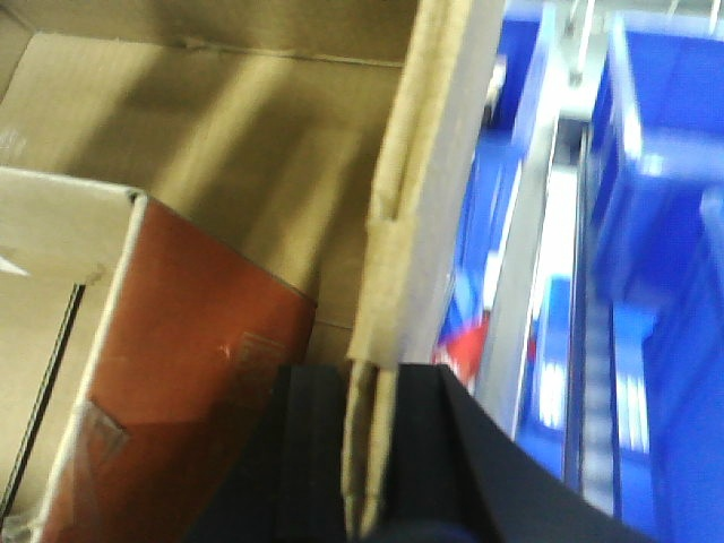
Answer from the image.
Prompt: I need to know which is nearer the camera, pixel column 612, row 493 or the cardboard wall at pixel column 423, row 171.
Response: the cardboard wall at pixel column 423, row 171

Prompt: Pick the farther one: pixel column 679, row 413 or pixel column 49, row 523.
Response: pixel column 679, row 413

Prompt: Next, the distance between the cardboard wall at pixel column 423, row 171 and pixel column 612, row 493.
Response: around 429mm

